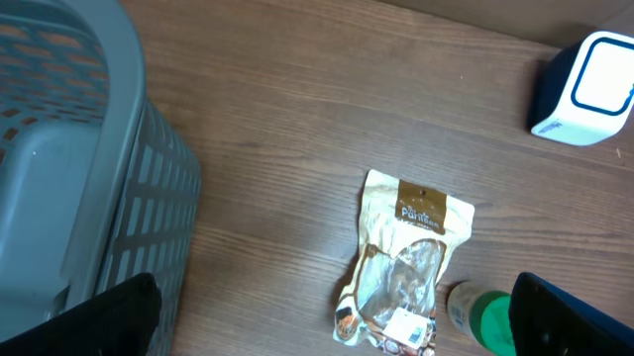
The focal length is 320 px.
Along where the gripper points, the separation between its tips and the grey slatted basket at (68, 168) is 300 millimeters.
With the gripper as reference, the grey slatted basket sits to the left.
The separation between the fingertips and the green-lidded jar measures 327 millimeters.
Measured sideways from the fingers, the position of the brown pouch is 112 millimeters right.
Along the gripper's pointing direction, the brown pouch lies ahead of the fingertips by 253 millimeters.
